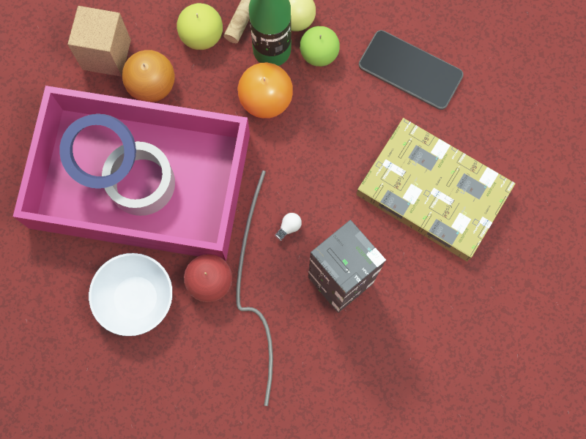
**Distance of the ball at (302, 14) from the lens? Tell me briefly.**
Looks like 4.4 feet.

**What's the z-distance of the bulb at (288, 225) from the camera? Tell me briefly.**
Estimated at 4.2 feet.

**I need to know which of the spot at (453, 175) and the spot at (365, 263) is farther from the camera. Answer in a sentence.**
I'd go with the spot at (453, 175).

